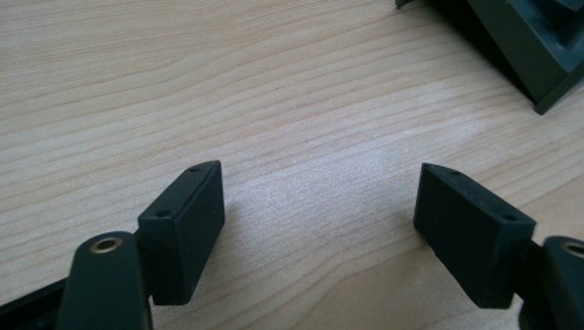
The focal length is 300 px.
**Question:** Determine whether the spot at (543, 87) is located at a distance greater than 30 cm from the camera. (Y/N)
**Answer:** N

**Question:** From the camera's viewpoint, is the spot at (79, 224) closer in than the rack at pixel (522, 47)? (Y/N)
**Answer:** Y

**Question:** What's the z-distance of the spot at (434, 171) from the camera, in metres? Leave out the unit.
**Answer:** 0.082

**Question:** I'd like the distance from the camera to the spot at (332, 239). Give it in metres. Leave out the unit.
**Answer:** 0.106

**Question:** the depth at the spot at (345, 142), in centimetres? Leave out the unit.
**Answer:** 12.6

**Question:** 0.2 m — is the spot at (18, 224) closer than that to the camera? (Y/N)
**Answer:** Y

